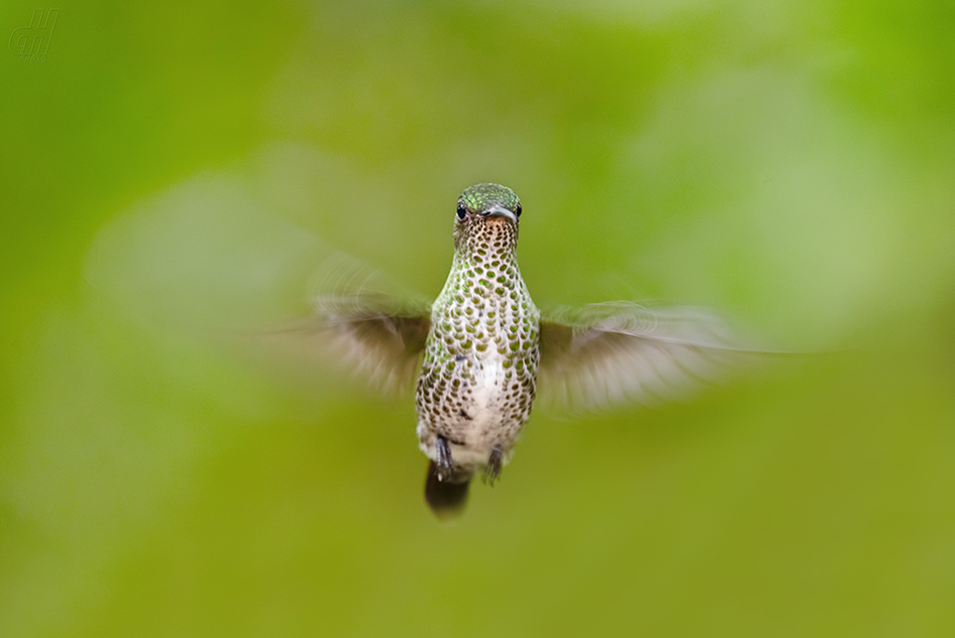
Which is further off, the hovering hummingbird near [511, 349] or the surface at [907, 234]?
The surface at [907, 234]
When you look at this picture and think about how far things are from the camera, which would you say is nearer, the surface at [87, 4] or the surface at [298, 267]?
The surface at [298, 267]
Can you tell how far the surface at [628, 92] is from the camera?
About 28.3 cm
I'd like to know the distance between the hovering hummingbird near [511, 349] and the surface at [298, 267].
About 4.7 cm
